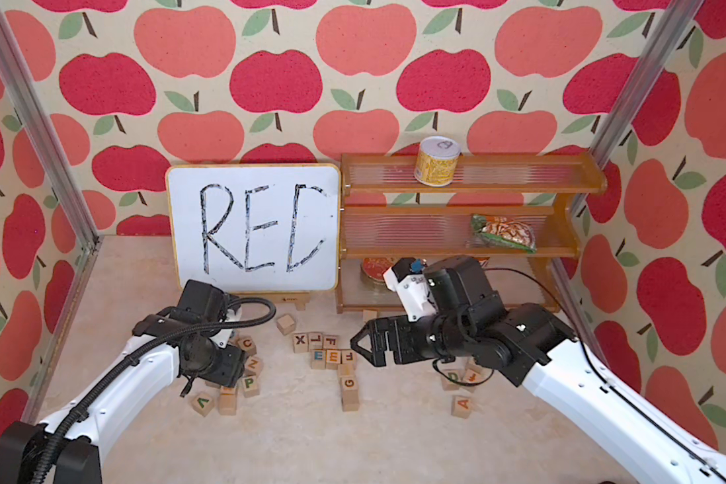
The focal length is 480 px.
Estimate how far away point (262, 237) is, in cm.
100.4
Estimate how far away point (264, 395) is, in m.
0.957
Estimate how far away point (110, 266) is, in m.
1.176
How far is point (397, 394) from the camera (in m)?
0.957
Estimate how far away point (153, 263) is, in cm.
117.7
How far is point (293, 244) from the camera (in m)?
1.015
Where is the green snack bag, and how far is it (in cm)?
(506, 230), 95.5 cm
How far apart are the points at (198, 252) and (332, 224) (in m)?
0.288
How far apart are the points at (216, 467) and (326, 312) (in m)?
0.403
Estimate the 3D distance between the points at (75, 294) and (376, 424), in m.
0.778
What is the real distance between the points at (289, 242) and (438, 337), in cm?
46.2
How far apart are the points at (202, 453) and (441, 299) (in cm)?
54.9
